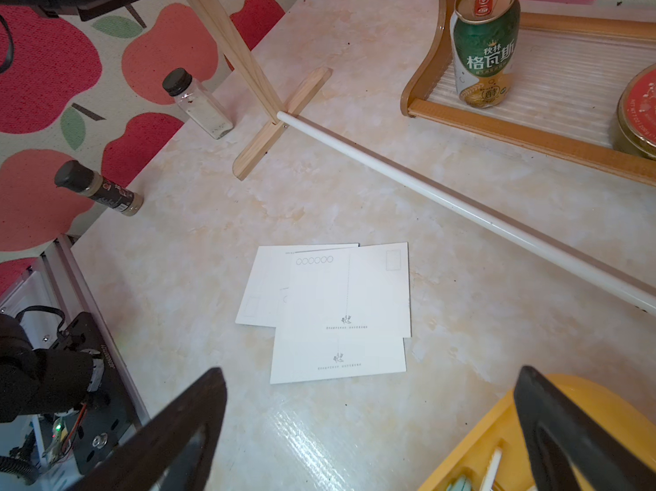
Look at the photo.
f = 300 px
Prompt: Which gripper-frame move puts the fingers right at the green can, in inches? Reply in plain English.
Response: Should be 4.1 in to the right, 4.5 in up and 10.1 in forward.

